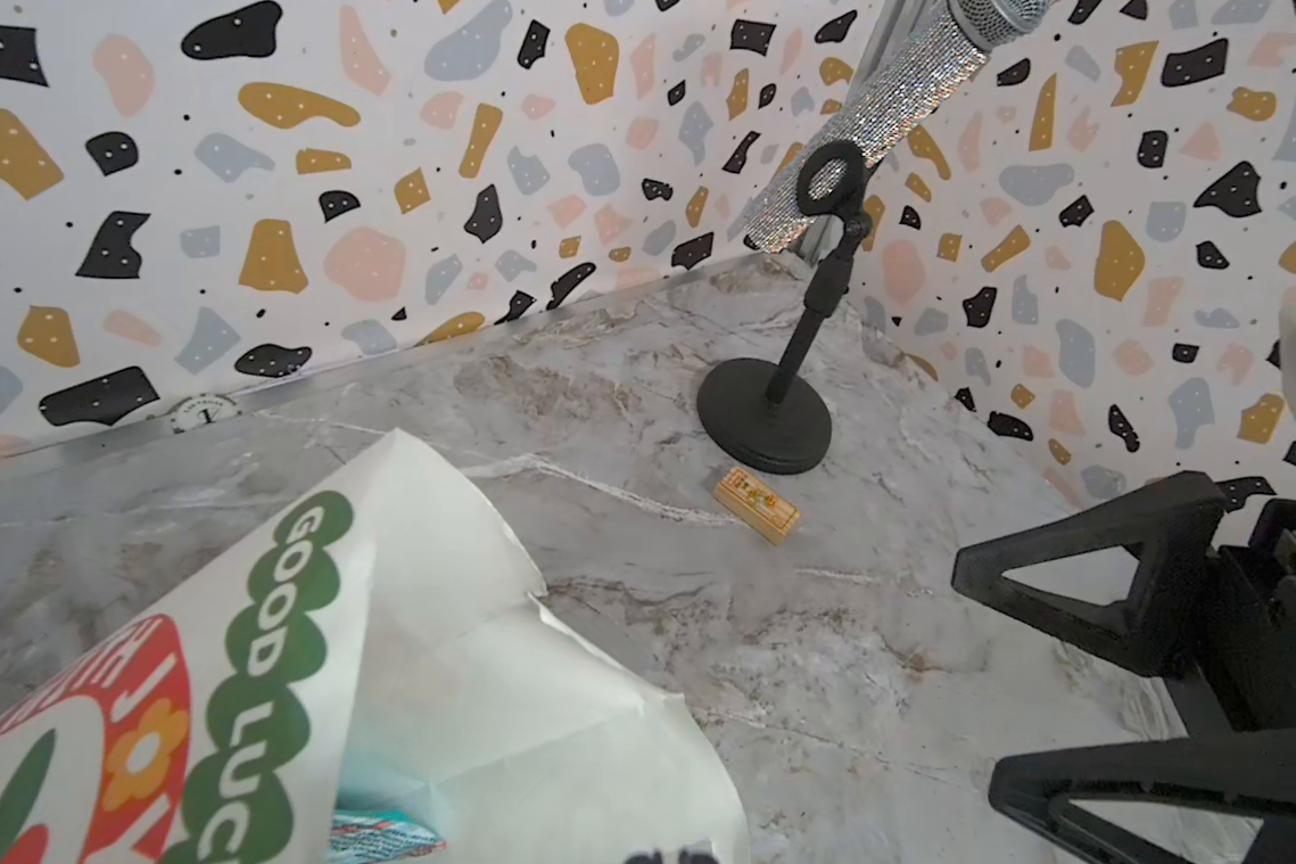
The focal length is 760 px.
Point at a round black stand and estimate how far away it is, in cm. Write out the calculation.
Location: (767, 436)
Endpoints: (702, 383), (826, 450)
Apparent size = √((826 - 702)² + (450 - 383)²) = 141 px
Physical size ≈ 11.1 cm
Depth = focal length × physical size / apparent size = 760 × 11.1 / 141 = 59.8 cm
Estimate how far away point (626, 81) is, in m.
0.571
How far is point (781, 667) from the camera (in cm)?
48.5
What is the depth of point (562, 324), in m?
0.639
